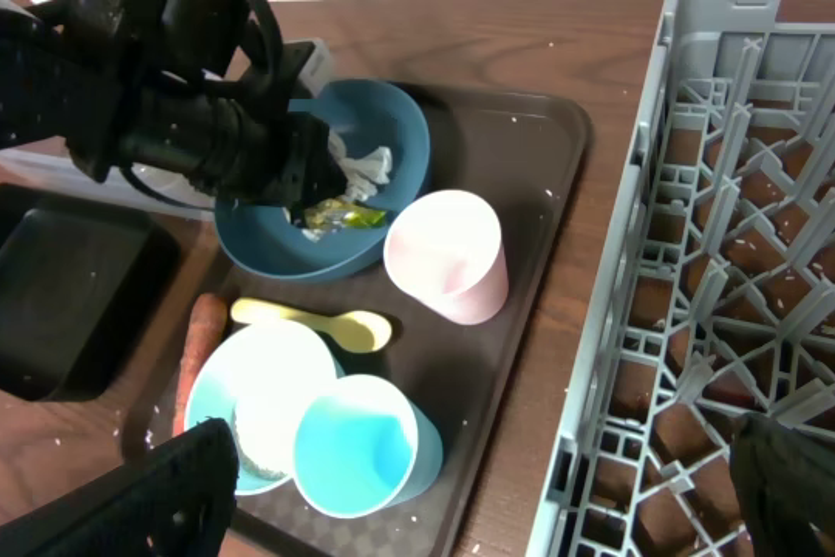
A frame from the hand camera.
Q: Measuring each object's horizontal distance from the right edge of the image, which is farther, the pale pink cup seen at (444, 252) or the carrot?
A: the carrot
Q: If the gripper moved sideways into the carrot, which side of the gripper, right or left, would trail behind the contact, as the camera sees it?
A: right
Q: Starting a slow downward pan at the top of the picture, which would a viewer see before the other: the blue cup seen at (370, 446) or the pale pink cup seen at (444, 252)?
A: the pale pink cup
Q: Viewing the camera frame correctly, on which side of the gripper is the blue cup seen at (370, 446), left or right?
A: left
